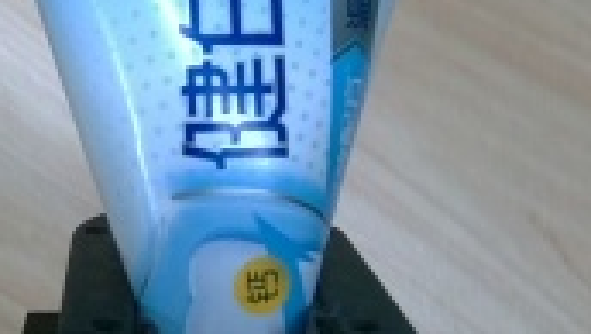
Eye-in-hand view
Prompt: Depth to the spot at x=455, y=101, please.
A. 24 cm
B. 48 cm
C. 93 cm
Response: A

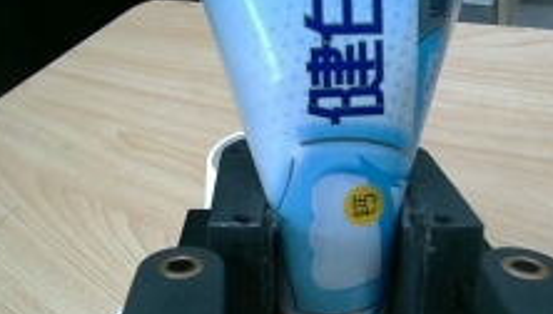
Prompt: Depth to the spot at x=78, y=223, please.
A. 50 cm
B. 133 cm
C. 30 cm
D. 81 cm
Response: C

